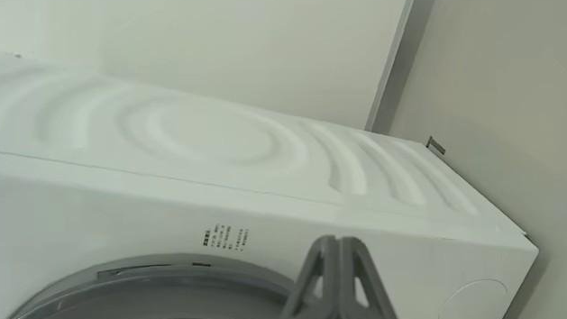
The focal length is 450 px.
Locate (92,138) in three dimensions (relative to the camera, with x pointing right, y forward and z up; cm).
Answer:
(-21.1, 51.4, 2.2)

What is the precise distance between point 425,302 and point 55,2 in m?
0.852

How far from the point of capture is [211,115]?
69.6cm

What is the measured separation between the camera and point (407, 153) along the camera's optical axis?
2.746 ft

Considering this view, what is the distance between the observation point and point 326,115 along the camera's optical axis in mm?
1044

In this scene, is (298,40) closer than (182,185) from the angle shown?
No

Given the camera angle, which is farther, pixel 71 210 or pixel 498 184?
pixel 498 184

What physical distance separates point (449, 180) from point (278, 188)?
0.358m

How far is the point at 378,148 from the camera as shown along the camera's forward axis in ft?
2.670

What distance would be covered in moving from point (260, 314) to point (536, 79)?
1.803ft

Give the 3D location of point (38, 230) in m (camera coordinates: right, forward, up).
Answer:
(-0.231, 0.432, -0.068)

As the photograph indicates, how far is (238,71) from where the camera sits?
3.234 ft

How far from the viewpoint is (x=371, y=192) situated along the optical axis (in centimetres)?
59.3

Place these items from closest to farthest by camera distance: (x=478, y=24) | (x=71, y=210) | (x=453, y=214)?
1. (x=71, y=210)
2. (x=453, y=214)
3. (x=478, y=24)

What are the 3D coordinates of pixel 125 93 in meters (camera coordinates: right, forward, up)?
(-0.227, 0.676, 0.094)

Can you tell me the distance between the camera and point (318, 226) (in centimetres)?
46.9

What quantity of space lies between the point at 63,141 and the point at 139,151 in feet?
0.246

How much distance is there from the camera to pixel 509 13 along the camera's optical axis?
0.787 m

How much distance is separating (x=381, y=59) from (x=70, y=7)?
2.088 feet

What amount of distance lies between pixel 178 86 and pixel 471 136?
603 mm

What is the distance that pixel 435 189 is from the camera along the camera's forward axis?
67.2 cm

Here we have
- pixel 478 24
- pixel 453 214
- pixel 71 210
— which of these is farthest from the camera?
pixel 478 24

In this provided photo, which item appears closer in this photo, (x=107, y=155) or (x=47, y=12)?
(x=107, y=155)
